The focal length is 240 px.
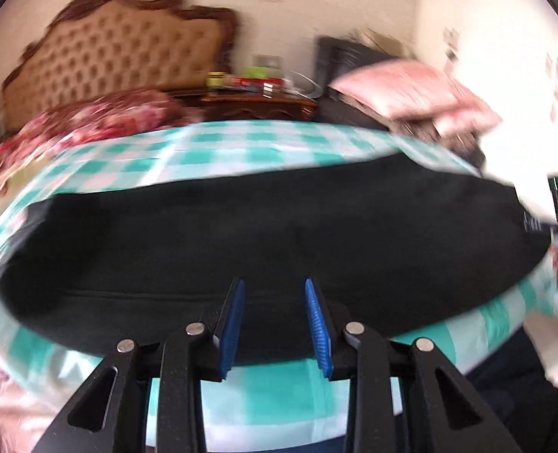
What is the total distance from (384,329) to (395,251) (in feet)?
0.271

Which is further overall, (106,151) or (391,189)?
(106,151)

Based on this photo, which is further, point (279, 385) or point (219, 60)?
point (219, 60)

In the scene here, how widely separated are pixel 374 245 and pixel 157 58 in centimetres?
152.6

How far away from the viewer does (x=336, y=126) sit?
0.575 m

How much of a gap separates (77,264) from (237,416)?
17.6 centimetres

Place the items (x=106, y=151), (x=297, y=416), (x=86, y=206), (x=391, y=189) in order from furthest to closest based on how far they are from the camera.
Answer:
(x=106, y=151)
(x=391, y=189)
(x=86, y=206)
(x=297, y=416)

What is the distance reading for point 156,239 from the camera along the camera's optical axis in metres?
0.186

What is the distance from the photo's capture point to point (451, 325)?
139 mm

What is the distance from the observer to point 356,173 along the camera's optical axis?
1.004 ft

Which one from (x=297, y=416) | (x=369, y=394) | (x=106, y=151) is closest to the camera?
(x=369, y=394)

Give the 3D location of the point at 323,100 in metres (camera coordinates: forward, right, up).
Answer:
(1.125, 0.242, 0.684)

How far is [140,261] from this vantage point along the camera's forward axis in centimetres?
16.4

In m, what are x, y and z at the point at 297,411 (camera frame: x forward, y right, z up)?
(0.104, 0.011, -0.106)

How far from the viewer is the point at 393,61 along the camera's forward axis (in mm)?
921

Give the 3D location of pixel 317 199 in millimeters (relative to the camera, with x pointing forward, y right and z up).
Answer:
(250, 41, 29)

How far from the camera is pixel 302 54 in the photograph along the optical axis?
4.073 ft

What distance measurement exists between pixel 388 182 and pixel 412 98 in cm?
69.8

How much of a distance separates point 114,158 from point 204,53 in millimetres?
1143

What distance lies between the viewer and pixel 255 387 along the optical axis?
0.115m

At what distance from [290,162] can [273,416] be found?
326mm

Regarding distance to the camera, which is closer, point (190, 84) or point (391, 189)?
point (391, 189)

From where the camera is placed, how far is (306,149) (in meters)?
0.403
